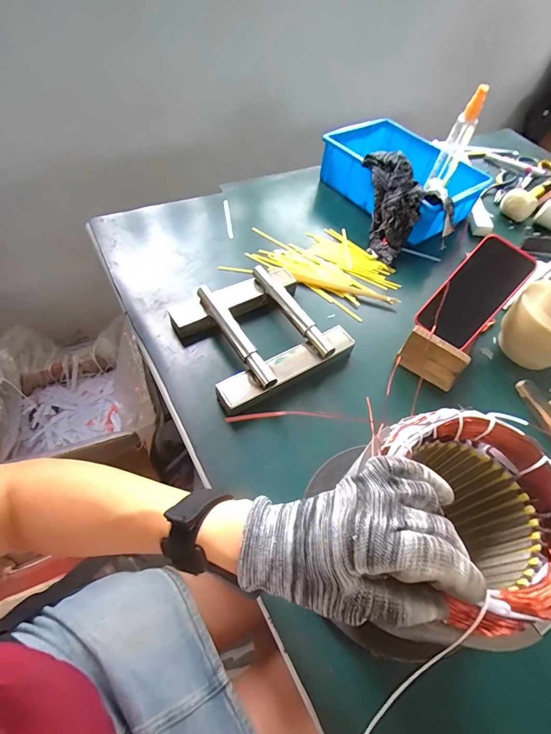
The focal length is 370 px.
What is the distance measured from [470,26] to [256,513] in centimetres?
166.4

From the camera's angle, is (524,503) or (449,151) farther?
(449,151)

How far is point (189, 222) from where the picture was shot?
2.133 ft

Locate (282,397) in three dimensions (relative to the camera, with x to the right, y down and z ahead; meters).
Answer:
(0.009, 0.039, 0.467)

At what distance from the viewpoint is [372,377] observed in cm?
51.8

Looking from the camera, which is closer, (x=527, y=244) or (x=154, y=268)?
(x=154, y=268)

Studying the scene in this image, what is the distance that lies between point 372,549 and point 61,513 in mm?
227

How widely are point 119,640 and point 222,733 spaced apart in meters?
0.157

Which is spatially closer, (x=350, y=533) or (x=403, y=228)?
(x=350, y=533)

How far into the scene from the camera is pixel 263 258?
2.012 feet

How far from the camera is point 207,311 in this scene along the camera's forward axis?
499 mm

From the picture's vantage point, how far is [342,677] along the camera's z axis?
32.0 cm

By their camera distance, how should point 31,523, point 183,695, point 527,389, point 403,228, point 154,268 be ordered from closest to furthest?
point 31,523 < point 183,695 < point 527,389 < point 154,268 < point 403,228

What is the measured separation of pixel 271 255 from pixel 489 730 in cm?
62.1

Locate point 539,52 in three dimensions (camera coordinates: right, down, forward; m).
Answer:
(0.972, -1.158, 1.346)

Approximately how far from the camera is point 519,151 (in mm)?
948

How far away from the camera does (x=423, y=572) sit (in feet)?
0.610

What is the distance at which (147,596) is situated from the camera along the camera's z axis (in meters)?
0.489

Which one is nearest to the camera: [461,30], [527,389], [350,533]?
[350,533]

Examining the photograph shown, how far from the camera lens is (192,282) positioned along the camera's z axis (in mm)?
562

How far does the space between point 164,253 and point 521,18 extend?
1526 millimetres

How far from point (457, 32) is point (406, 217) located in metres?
1.065

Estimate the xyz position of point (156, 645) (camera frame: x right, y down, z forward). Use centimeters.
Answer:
(-14.6, 34.3, 45.0)
